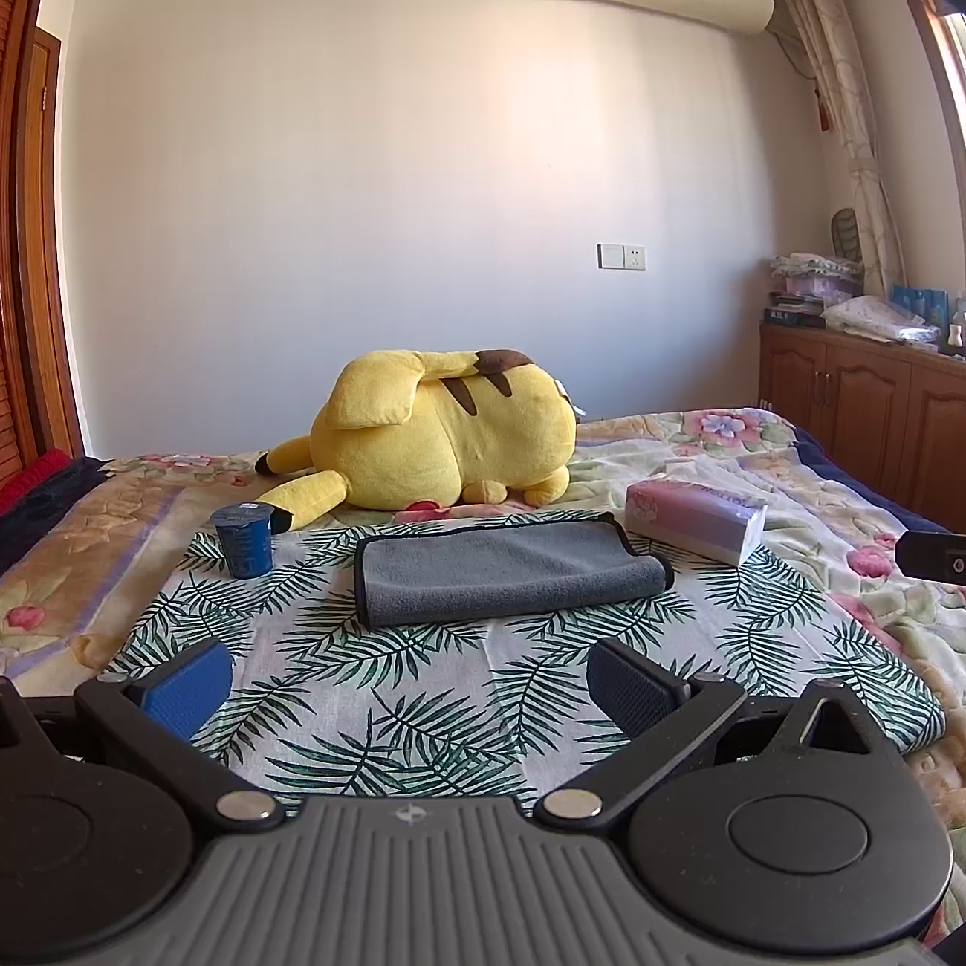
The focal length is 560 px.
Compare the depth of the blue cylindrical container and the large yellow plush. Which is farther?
The large yellow plush
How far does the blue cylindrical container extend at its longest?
8.0 cm
